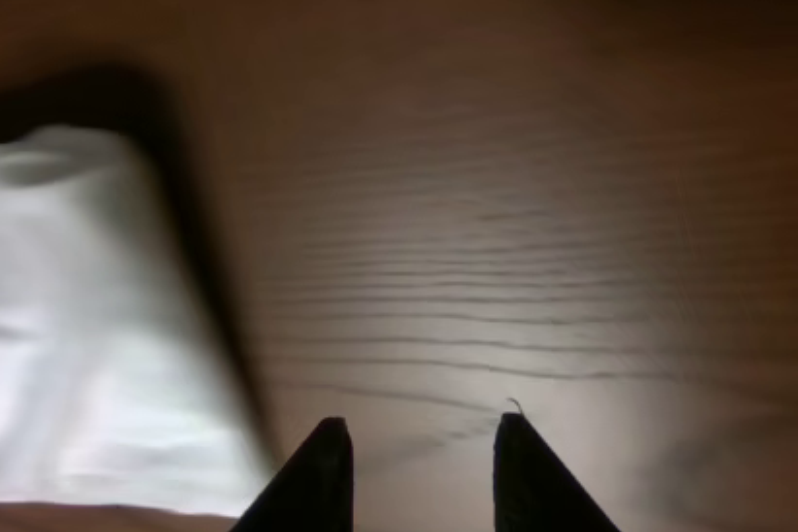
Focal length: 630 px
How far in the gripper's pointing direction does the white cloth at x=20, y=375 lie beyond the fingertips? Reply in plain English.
Something like 3.9 in.
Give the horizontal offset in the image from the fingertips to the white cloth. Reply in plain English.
For the white cloth: 5.4 in to the left.
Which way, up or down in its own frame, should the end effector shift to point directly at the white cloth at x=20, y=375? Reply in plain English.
The gripper should go down.
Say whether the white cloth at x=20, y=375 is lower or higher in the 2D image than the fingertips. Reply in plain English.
In the 2D image, the white cloth at x=20, y=375 appears higher than the fingertips.
